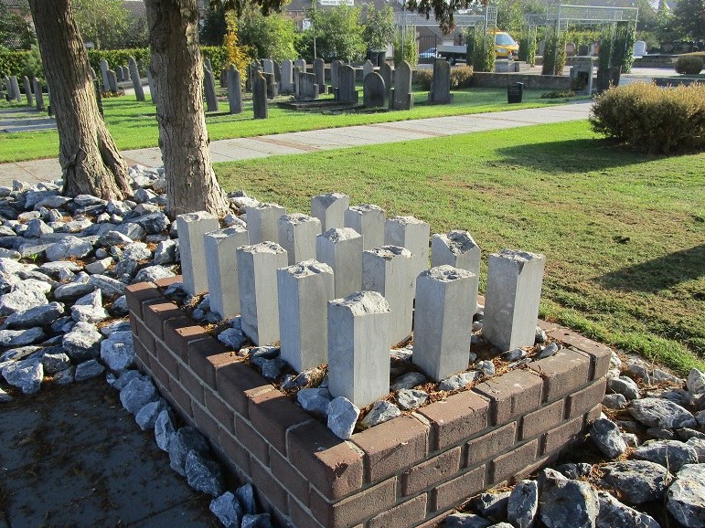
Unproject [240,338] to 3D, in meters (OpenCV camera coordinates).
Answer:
(-0.49, 0.32, 2.66)

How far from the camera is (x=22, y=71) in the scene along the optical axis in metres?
30.3

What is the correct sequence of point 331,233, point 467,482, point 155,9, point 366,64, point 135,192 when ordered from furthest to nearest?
point 366,64 > point 135,192 > point 155,9 > point 331,233 > point 467,482

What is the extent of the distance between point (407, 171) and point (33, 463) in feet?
22.5

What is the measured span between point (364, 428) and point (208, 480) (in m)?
0.86

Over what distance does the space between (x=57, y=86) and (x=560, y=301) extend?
558 cm

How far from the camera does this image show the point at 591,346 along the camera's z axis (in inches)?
101

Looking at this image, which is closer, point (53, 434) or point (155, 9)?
point (53, 434)

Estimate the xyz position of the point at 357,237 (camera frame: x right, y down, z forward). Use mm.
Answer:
(20, -119, 2659)

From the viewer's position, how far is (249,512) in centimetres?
237

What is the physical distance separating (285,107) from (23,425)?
18134mm

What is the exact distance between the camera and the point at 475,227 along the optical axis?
598 centimetres

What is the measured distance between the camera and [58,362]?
3.52 metres

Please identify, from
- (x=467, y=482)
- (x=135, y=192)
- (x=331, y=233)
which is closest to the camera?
(x=467, y=482)

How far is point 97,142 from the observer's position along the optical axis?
683cm

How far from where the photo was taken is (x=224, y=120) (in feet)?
54.9

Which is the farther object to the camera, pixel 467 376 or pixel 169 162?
pixel 169 162

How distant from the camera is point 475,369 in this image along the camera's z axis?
240 cm

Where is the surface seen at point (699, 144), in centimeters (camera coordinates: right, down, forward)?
(591, -204, 1021)

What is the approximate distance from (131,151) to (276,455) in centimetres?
1041

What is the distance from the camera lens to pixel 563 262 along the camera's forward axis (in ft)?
16.4

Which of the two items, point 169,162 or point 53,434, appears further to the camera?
point 169,162

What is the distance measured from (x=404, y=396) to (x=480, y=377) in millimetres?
341
